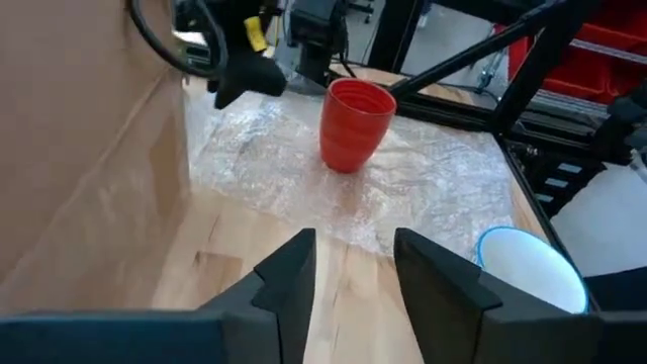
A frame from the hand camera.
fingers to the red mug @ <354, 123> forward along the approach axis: 30.0 cm
